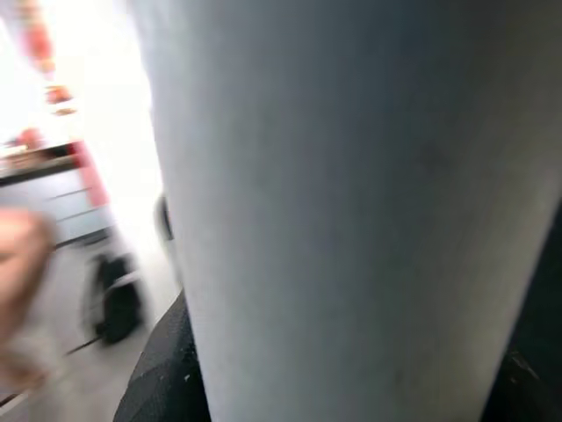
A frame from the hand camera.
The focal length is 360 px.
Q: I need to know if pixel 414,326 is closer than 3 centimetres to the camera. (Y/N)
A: N
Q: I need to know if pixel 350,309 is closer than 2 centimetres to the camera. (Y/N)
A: N
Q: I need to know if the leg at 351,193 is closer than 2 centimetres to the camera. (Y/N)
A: N
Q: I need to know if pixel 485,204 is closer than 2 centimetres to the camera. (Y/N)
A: N
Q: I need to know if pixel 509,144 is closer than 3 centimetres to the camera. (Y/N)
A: N
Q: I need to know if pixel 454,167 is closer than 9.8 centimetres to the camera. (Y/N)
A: Y
